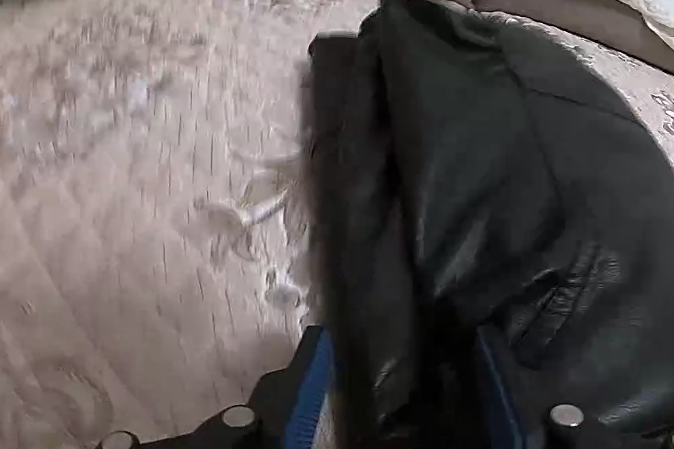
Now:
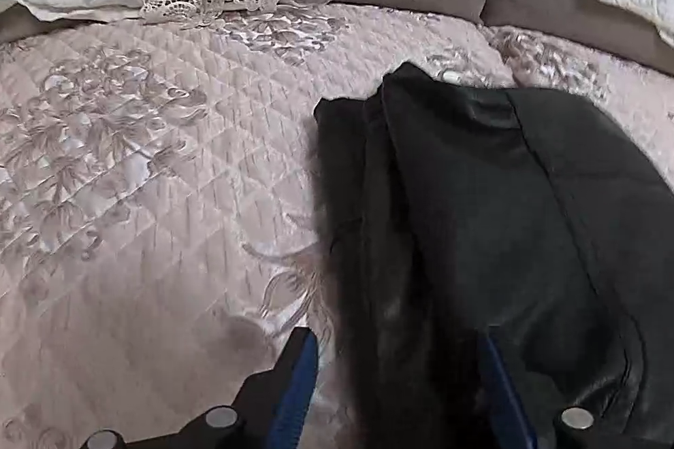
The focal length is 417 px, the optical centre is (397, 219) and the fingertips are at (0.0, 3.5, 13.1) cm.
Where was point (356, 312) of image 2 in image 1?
[331, 209]
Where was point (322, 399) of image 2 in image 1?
[290, 283]
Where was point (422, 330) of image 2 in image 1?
[390, 224]
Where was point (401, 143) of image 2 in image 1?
[387, 49]
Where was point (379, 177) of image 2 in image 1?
[363, 81]
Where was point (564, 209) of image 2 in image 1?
[538, 120]
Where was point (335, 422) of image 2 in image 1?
[302, 306]
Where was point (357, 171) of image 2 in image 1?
[342, 91]
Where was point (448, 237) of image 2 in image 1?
[424, 136]
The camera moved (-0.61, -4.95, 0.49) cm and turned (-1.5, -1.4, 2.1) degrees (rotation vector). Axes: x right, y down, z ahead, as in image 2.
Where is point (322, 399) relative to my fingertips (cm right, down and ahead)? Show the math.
Same point in image 1: (290, 283)
Lens distortion: too large to triangulate
Depth: about 14.4 cm
Right of the camera: about -2.8 cm
Down from the camera: about 6.7 cm
Offset = (right, down, depth) - fingertips = (-2.8, 6.7, 14.4) - (0.0, 3.5, 13.1) = (-2.8, 3.2, 1.3) cm
Is that point where the fingertips would close? no
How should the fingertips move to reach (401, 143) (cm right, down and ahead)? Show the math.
Same point in image 1: (387, 49)
Lens distortion: small
With the camera's turn undone = (387, 49) rotated by (1.5, 1.4, -2.1) degrees = (391, 37)
Shift in y = 37 - 143 = -106 px
Pixels from centre = 37 - 219 = -182 px
Depth = (focal length * move down - pixels from centre * move ahead) / shift = (417 * (-4.95) - (-182) * 0.49) / (-106) = (-2064.15 - (-89.18)) / (-106) = -1974.97 / (-106) = 18.6 cm
Right of the camera = (x - centre x) * depth / focal length = (401 - 397) * 18.6 / 417 = 0.2 cm
Down from the camera = (y - centre y) * depth / focal length = (143 - 219) * 18.6 / 417 = -3.4 cm
Offset = (right, down, depth) - fingertips = (0.2, -3.4, 18.6) - (0.0, 3.5, 13.1) = (0.2, -6.9, 5.5) cm
Is that point where the fingertips would close? no
